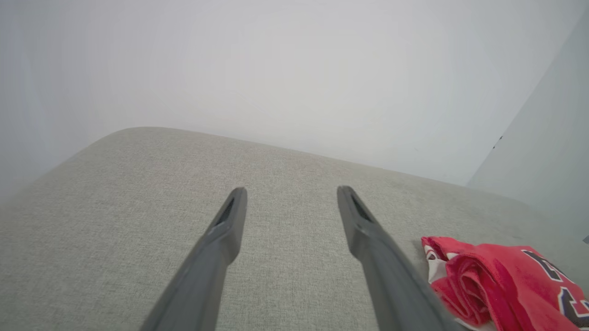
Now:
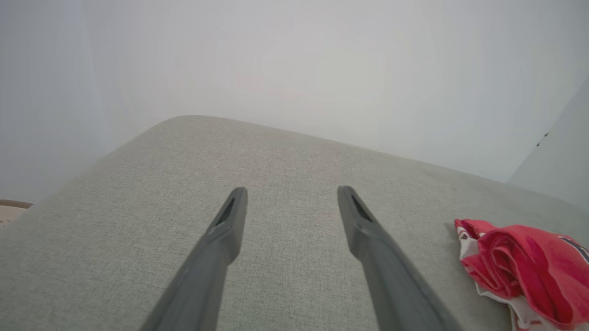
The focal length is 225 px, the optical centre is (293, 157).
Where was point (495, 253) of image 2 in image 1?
[463, 279]
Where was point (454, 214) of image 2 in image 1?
[420, 229]
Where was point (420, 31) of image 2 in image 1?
[382, 38]
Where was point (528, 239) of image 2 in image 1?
[495, 262]
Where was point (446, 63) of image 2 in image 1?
[408, 70]
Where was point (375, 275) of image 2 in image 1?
on the gripper
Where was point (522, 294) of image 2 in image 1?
[491, 320]
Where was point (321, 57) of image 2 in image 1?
[284, 63]
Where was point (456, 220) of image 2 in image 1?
[423, 238]
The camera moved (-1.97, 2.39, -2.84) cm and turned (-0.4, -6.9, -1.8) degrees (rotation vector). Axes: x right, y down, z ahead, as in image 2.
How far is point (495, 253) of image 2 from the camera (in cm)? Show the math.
In image 1: (463, 279)
Lens distortion: too large to triangulate
Estimated depth ≈ 21.5 cm
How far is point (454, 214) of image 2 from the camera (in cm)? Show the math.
In image 1: (420, 229)
Lens distortion: small
With the camera's turn undone = (420, 229) rotated by (0.4, 6.9, 1.8) degrees = (456, 238)
Shift in y = 238 - 214 = 24 px
Pixels from centre = 238 - 157 = 81 px
Depth = (focal length * move down - pixels from centre * move ahead) / shift = (225 * 2.39 - 81 * (-2.84)) / 24 = (537.75 - (-230.04)) / 24 = 767.79 / 24 = 32.0 cm
